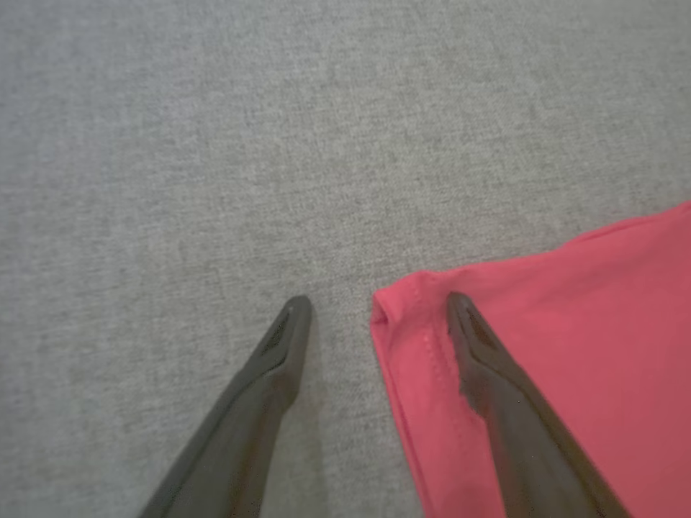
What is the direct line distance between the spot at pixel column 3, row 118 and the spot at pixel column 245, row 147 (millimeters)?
~74 mm

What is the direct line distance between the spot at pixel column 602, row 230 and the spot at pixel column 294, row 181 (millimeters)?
~99 mm

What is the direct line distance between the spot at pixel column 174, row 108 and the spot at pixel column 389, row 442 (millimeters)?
~117 mm

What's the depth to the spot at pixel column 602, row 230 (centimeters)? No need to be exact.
~11 cm

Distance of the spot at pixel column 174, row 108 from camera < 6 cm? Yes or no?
no

